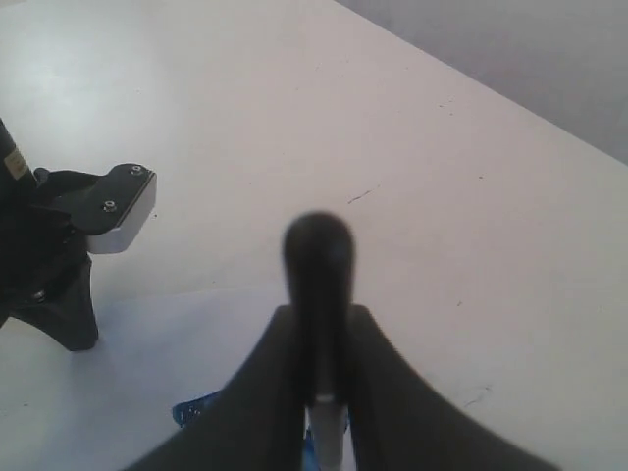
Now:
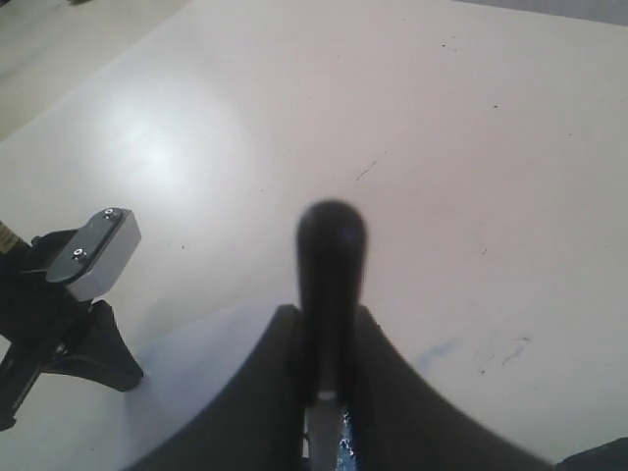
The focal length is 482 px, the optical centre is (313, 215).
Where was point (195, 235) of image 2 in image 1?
[172, 207]
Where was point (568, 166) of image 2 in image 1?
[537, 248]
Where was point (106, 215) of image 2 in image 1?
[132, 170]
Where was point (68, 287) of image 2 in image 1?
[90, 237]
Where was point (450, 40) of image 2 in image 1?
[449, 102]
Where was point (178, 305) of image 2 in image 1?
[145, 274]
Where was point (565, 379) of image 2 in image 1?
[516, 430]
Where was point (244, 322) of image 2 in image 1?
[219, 310]
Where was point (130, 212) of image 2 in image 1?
[153, 174]
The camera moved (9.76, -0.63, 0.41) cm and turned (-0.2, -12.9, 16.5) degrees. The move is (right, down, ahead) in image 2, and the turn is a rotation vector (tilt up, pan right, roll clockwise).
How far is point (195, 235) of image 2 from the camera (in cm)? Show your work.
In image 1: (172, 207)
Lens distortion: small
Corrected for the turn = (172, 207) rotated by (0.2, 12.9, -16.5) degrees = (286, 229)
Parallax in x = 286 - 195 = 91 px
Pixels from centre = 286 - 313 = -27 px
Depth = (focal length · move right - pixels from centre · move ahead) / parallax = (482 · 9.76 - (-27) · 0.41) / 91 = (4704.32 - (-11.07)) / 91 = 4715.39 / 91 = 51.8 cm
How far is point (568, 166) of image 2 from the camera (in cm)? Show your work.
In image 1: (537, 248)
Lens distortion: small
Corrected for the turn = (537, 248) rotated by (0.2, 12.9, -16.5) degrees = (686, 159)
Parallax in x = 686 - 568 = 118 px
Pixels from centre = 686 - 313 = 373 px
Depth = (focal length · move right - pixels from centre · move ahead) / parallax = (482 · 9.76 - 373 · 0.41) / 118 = (4704.32 - 152.93) / 118 = 4551.39 / 118 = 38.6 cm
